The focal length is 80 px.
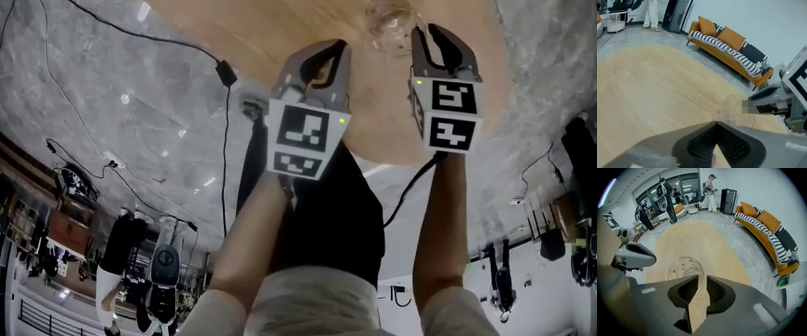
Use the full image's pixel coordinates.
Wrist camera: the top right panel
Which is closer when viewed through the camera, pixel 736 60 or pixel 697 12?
pixel 736 60

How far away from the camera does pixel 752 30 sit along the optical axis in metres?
1.194

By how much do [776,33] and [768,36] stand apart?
0.555 feet

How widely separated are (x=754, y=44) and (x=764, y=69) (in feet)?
2.258

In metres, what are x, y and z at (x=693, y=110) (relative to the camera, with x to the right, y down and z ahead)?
(-0.024, 0.072, 0.211)

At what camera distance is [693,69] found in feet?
1.092

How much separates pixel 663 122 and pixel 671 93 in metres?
0.085

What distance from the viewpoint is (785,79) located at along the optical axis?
7.3 centimetres

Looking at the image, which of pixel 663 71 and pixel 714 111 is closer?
pixel 714 111

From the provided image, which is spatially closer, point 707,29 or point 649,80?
point 649,80

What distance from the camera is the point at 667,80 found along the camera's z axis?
0.809 feet

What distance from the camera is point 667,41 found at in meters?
1.414

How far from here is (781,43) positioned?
97.4 cm

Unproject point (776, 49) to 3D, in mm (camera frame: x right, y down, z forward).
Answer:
(1531, -743, 1104)

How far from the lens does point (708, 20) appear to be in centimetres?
124.5

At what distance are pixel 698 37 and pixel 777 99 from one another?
145.1 cm

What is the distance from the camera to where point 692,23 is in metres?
1.214
